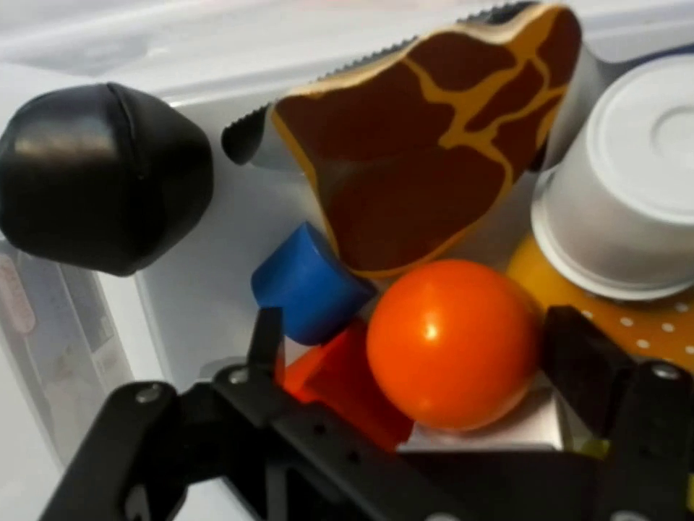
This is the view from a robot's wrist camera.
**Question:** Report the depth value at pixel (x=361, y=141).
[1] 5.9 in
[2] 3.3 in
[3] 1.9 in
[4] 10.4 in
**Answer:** [1]

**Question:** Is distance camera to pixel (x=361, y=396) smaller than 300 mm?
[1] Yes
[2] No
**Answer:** [1]

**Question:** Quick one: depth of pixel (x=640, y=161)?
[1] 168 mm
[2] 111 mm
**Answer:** [2]

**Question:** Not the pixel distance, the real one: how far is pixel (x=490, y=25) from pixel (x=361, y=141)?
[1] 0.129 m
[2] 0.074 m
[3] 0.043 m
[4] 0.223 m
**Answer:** [3]

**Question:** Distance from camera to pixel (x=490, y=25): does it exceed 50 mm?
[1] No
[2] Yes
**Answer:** [2]

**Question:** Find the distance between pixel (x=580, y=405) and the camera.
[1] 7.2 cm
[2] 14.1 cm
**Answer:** [2]

